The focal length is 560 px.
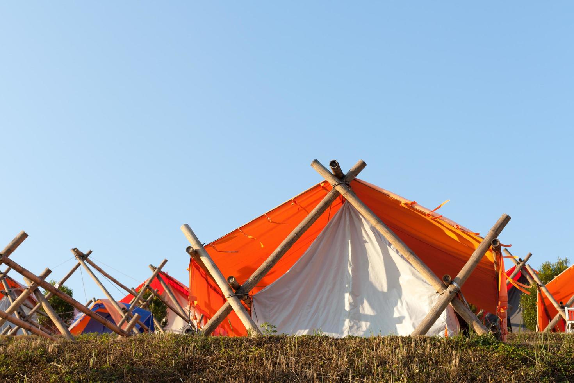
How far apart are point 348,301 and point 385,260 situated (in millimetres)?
929

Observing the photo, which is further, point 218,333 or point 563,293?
point 563,293

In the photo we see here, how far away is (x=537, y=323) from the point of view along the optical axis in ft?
52.1

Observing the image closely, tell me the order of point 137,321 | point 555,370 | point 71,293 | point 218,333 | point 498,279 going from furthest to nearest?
1. point 71,293
2. point 137,321
3. point 218,333
4. point 498,279
5. point 555,370

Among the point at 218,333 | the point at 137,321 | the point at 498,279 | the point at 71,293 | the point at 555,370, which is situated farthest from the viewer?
the point at 71,293

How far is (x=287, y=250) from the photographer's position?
908cm

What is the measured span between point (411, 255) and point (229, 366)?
3331 mm

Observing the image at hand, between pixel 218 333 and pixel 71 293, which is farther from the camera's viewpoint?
pixel 71 293

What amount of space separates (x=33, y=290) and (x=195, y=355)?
491 centimetres

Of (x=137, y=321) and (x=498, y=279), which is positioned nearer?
(x=498, y=279)

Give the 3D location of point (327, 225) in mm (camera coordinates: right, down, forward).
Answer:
(700, 598, 9750)

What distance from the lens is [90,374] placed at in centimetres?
645

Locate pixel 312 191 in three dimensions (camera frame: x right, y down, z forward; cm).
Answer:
(43, 0, 959)

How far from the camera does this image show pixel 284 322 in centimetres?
947

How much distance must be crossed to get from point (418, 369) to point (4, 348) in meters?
5.47

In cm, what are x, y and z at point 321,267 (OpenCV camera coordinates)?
(61, 132, 974)

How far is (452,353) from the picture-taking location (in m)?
6.71

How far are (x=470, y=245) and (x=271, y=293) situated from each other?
342 cm

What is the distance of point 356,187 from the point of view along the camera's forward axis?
9.53m

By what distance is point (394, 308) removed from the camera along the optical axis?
9.05 m

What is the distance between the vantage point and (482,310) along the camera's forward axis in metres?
8.82

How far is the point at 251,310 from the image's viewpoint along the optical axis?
9.41m

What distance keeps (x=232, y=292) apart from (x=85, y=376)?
2.70 metres
